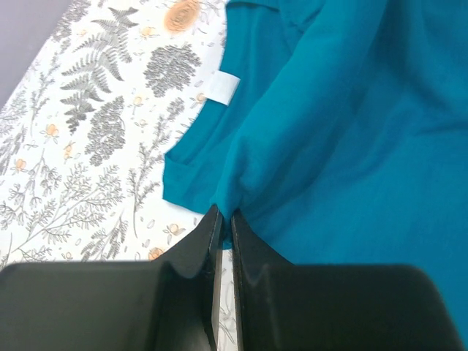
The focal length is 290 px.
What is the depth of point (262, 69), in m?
0.237
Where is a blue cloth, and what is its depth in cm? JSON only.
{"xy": [337, 146], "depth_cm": 17.5}
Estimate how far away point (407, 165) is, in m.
0.164
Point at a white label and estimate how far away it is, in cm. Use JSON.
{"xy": [223, 84], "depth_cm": 24.9}
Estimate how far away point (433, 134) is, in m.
0.165
